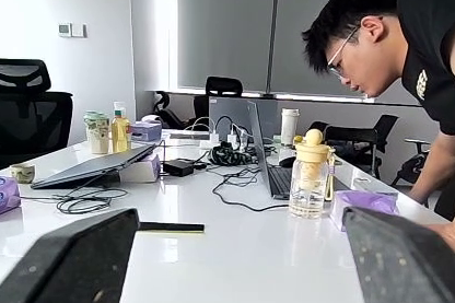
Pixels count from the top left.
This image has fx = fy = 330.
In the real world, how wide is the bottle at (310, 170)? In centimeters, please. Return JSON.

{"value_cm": 7.6}

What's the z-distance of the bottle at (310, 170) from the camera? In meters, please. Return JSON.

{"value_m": 0.695}

